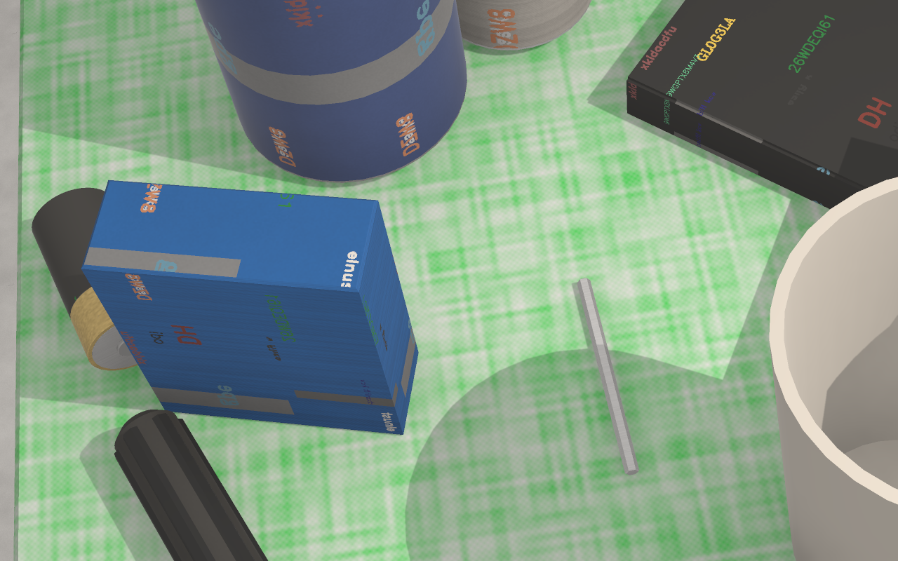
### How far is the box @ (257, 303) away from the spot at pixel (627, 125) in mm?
154

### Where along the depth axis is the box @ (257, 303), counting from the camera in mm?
405

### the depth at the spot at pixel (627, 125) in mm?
507

